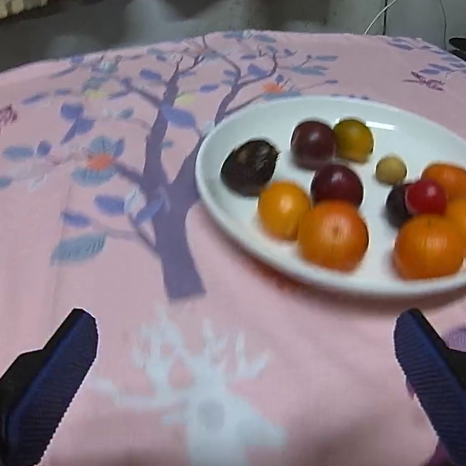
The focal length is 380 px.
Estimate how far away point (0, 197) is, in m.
0.29
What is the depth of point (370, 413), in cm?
16.6
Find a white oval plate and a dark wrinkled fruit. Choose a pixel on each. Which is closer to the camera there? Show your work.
White oval plate: at (402, 133), depth ≈ 35.8 cm
Dark wrinkled fruit: at (248, 170), depth ≈ 28.4 cm
Depths: 28.4 < 35.8
Answer: dark wrinkled fruit
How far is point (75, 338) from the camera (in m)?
0.09
